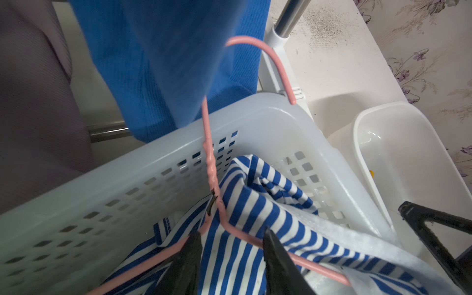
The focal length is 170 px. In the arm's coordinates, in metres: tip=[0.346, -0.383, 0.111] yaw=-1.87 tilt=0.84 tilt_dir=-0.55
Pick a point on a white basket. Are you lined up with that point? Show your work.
White basket: pixel (69, 235)
Going straight down, the gripper lands at: (228, 236)
Gap right in the picture ≈ -0.091 m
Gap up in the picture ≈ 0.002 m
Picture right, in the arm's axes = (cos(yaw), sin(yaw)) = (cos(-1.87), sin(-1.87)) = (-0.295, -0.956)
Picture up, in the arm's axes = (-sin(yaw), cos(yaw)) = (0.956, -0.295)
Move = gap right × picture right + gap up × picture up = -0.091 × (-0.295, -0.956) + 0.002 × (0.956, -0.295) = (0.029, 0.086) m
Goal = tip + move = (0.346, -0.383) + (0.029, 0.086) = (0.375, -0.297) m
Distance to move = √(0.029² + 0.086²) = 0.091 m
Lined up (within 0.02 m)? 0.091 ≥ 0.02, so no
